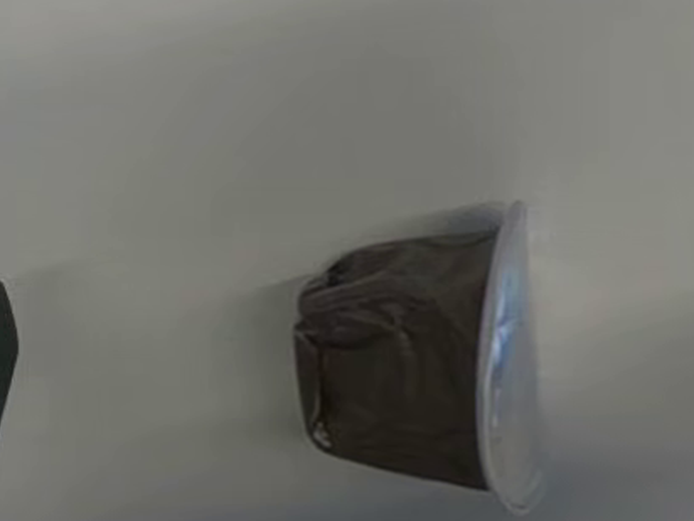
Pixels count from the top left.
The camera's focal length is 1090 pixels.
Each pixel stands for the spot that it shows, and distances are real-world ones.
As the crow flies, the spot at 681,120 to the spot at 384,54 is 1.5 in.
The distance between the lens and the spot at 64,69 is 5.3 in.
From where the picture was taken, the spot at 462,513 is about 5.8 in away.
